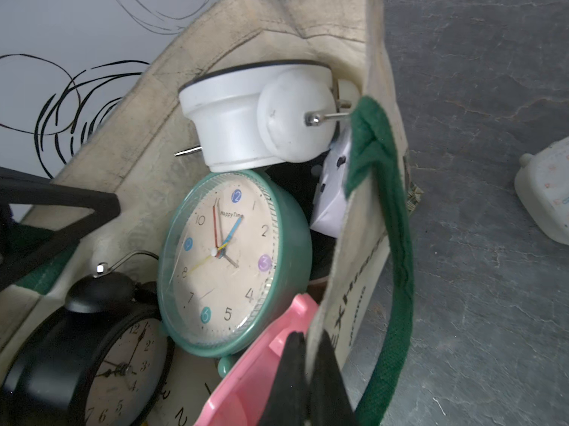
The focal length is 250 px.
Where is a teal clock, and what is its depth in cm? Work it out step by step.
Position in the image: (234, 267)
Endpoints: (163, 322), (292, 197)
Apparent span = √((292 − 163)² + (322 − 197)²) = 180 px
Real span ≈ 12.7 cm
Depth = focal length × real span / apparent span = 250 × 12.7 / 180 = 17.6 cm
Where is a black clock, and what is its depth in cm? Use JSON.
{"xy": [91, 364], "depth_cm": 14.9}
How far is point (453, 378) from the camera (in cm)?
25.5
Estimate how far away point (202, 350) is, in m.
0.160
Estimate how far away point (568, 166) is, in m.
0.234
